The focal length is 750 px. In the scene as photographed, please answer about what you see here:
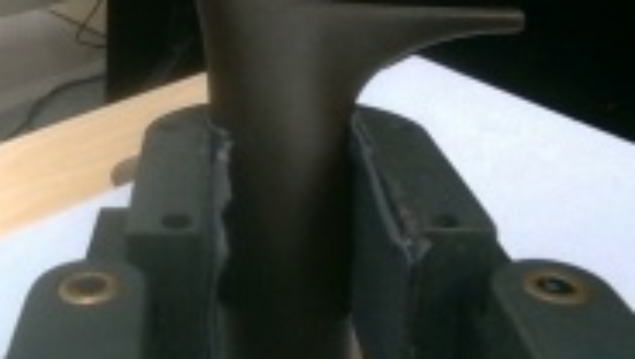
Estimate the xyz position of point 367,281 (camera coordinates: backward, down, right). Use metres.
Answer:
(-0.091, 0.012, 0.005)

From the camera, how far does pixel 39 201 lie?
1.273 feet

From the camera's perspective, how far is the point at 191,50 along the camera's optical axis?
4.473 ft

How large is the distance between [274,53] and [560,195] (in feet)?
1.26

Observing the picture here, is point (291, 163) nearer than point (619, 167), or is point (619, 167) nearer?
point (291, 163)

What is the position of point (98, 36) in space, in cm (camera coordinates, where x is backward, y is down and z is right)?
(-201.7, -40.1, -61.5)

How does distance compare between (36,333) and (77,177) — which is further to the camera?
(77,177)

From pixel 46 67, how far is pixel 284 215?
189.0 centimetres

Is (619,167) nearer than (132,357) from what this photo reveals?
No

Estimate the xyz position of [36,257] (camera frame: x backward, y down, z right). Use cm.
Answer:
(-32.0, 3.4, -12.4)

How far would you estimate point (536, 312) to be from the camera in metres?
0.07

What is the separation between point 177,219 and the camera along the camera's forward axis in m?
0.08

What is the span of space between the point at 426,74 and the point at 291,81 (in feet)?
1.57

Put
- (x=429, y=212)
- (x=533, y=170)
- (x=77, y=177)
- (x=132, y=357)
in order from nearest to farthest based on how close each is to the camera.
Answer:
(x=132, y=357) < (x=429, y=212) < (x=77, y=177) < (x=533, y=170)

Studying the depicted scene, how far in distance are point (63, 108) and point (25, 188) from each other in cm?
138.7

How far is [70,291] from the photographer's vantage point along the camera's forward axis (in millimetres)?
68

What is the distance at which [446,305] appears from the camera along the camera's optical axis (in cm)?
7.9

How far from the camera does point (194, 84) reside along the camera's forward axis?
1.765 feet

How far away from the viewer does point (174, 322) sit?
0.250 ft

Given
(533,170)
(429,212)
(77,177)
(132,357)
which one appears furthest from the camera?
(533,170)

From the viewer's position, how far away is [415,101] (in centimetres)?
51.3

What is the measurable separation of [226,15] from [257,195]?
0.02 meters

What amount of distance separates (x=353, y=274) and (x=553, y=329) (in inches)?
1.23
